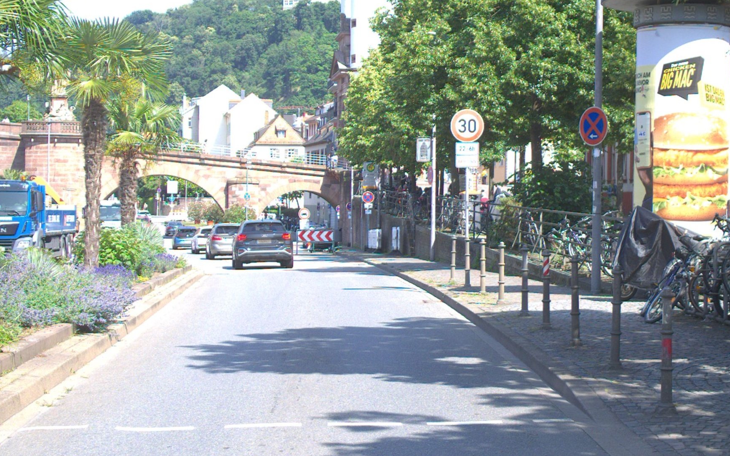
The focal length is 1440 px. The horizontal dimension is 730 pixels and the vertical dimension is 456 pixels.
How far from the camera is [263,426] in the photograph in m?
10.1

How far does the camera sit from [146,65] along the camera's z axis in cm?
2319

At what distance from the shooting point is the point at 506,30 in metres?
32.3

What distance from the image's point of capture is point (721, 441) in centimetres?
929

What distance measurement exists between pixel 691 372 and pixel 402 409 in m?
2.73

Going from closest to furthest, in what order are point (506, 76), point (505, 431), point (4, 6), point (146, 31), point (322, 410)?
point (505, 431)
point (322, 410)
point (4, 6)
point (146, 31)
point (506, 76)

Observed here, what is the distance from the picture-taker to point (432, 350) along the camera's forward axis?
1538 cm

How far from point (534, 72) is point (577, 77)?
108 cm

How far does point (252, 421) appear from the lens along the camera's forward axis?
10.3 meters

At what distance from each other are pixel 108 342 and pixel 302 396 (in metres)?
3.87

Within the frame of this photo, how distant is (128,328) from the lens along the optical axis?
55.4 ft

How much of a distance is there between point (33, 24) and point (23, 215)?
34.7 m

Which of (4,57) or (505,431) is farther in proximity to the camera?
(4,57)

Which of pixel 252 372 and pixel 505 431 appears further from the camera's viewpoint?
pixel 252 372

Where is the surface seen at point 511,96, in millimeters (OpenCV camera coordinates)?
(3270, -2923, 32219)

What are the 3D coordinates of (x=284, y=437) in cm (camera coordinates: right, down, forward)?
(-54, 139, 963)

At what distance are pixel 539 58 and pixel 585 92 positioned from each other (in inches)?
70.3

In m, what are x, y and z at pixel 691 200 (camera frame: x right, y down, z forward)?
(4.62, -0.39, 20.46)

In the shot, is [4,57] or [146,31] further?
[146,31]

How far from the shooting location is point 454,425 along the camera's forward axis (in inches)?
397

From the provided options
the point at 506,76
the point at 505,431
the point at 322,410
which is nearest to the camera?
the point at 505,431

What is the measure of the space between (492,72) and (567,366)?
2028cm

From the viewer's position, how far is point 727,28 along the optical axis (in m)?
20.4
